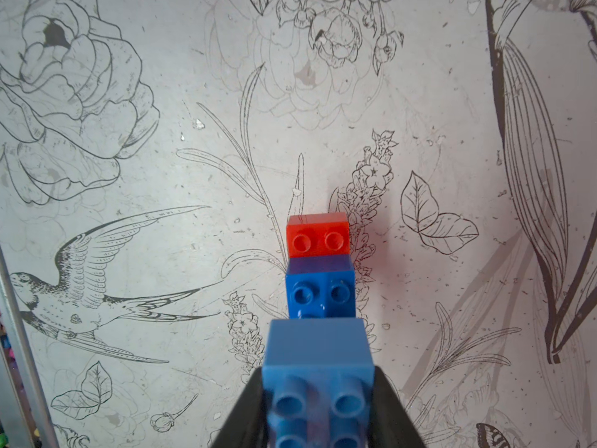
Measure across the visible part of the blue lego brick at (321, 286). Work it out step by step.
Actual span ≈ 3.1 cm
Endpoints: (286, 288), (354, 285)
Span in the image = √((354 - 286)² + (288 - 285)²) = 68 px
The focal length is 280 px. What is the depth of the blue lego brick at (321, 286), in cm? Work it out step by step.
Depth = focal length · actual span / span in the image = 280 · 3.1 / 68 = 12.8 cm
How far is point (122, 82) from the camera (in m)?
0.18
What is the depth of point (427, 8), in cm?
16.6
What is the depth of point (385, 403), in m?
0.08
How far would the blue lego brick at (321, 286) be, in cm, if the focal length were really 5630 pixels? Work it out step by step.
Depth = focal length · actual span / span in the image = 5630 · 3.1 / 68 = 256.7 cm
